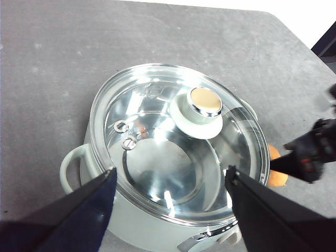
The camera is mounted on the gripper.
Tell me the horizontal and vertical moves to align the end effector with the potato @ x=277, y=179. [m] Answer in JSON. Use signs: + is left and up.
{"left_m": -0.200, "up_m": -0.181}

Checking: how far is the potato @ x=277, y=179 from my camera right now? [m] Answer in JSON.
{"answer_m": 0.454}

